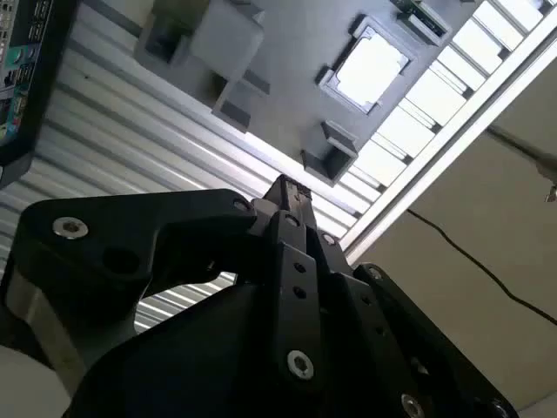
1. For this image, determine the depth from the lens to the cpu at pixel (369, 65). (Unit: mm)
About 283 mm
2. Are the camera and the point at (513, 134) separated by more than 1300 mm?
No
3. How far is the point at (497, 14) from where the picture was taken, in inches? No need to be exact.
About 11 in
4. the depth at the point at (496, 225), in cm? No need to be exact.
About 140 cm
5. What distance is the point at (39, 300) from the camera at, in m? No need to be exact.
About 0.07 m
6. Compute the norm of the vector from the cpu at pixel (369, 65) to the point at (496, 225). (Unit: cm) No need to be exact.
About 140 cm
